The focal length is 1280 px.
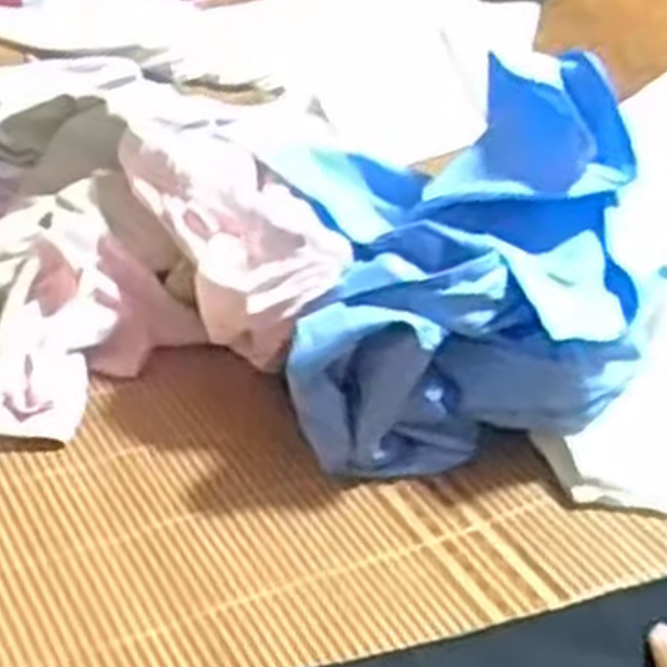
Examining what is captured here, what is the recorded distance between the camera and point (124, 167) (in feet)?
2.756

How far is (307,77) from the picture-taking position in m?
1.210

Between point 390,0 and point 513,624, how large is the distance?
2.673ft

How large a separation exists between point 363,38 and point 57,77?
1.284 ft

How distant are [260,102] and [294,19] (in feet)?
0.520

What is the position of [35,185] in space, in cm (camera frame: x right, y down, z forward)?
(-21.5, -10.7, 91.1)

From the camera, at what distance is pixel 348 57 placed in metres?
1.245

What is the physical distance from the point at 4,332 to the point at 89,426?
81mm

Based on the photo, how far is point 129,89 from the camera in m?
0.998

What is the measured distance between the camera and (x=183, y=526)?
72.6 centimetres

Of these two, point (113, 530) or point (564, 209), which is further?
point (564, 209)

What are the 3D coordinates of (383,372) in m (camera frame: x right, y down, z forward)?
(0.027, 0.022, 0.737)

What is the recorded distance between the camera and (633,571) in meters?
0.707

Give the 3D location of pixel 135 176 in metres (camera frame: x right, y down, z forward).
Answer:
(-0.130, -0.103, 0.835)

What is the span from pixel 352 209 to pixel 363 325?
236 millimetres

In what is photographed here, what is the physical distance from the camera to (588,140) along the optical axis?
817 millimetres

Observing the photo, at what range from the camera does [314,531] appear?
732mm

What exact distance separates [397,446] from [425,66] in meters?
0.542

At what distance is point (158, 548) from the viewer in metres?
0.712
